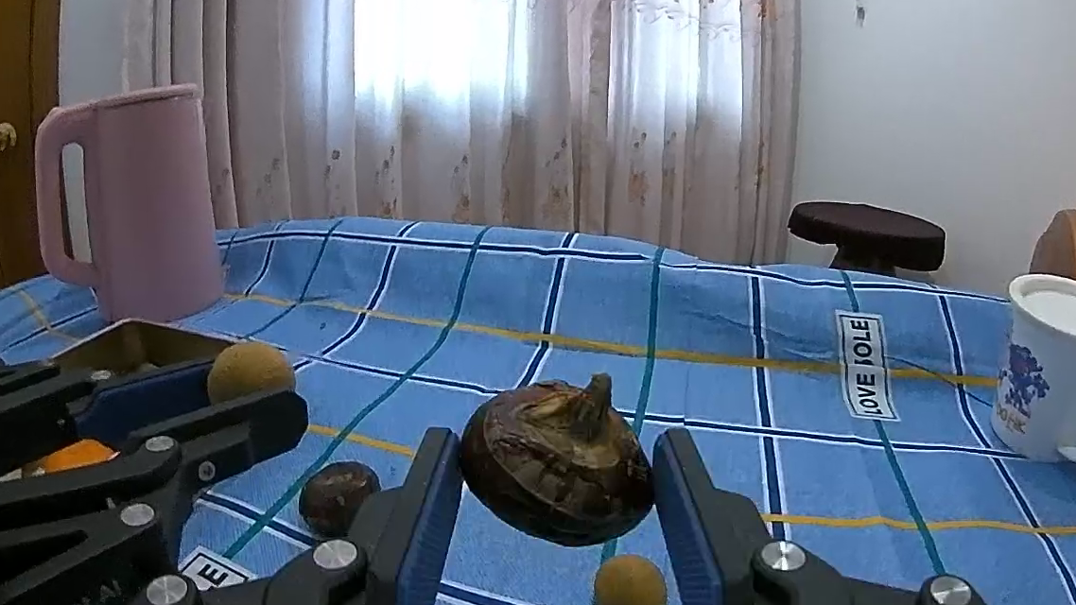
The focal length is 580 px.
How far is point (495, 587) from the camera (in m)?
0.21
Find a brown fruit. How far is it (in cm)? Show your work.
Pixel: (548, 455)
Edges: (479, 498), (633, 433)
Size in the image = sqrt((633 - 479)**2 + (498 - 433)**2) = 167 px
Real size ~ 3.4 cm
Distance = focal length * real size / size in the image = 580 * 3.4 / 167 = 11.8 cm
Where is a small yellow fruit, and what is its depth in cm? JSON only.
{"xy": [628, 583], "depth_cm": 19.0}
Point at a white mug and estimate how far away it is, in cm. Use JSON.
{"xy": [1043, 391], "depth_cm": 25.0}
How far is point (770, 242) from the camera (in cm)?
237.3
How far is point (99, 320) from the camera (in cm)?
43.7
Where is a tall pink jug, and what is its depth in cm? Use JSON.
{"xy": [155, 259], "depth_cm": 43.8}
